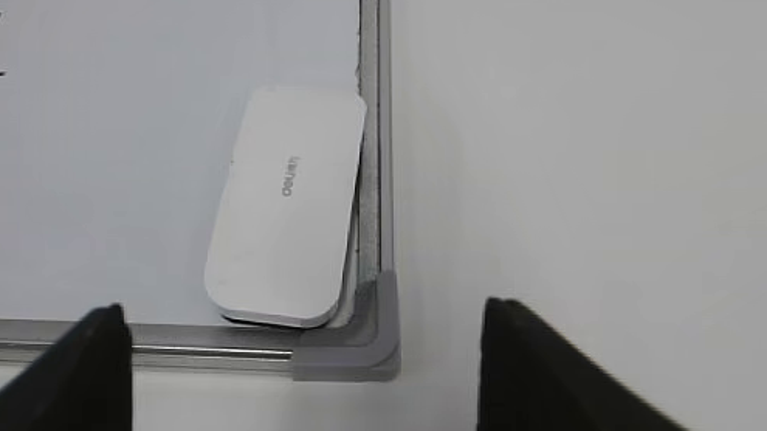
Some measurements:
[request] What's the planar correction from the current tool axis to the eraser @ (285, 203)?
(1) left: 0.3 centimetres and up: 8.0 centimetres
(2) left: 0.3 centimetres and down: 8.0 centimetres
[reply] (2) left: 0.3 centimetres and down: 8.0 centimetres
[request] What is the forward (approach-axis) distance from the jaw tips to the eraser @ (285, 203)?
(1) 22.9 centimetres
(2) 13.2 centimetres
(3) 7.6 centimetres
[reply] (1) 22.9 centimetres
